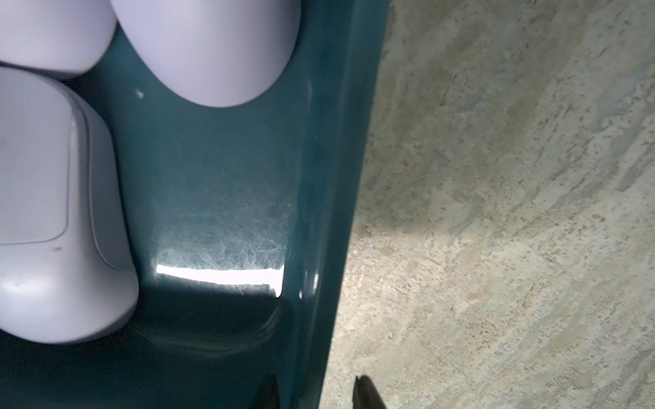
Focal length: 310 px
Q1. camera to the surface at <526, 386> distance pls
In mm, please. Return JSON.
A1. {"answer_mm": 162}

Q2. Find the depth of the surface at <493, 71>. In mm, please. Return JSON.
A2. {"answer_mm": 122}

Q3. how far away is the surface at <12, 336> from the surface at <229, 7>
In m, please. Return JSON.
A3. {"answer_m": 0.148}

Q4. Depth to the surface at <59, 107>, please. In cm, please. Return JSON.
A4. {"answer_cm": 10.3}

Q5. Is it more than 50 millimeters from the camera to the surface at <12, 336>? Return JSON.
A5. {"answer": true}

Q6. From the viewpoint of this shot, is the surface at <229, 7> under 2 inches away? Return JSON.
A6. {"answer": false}

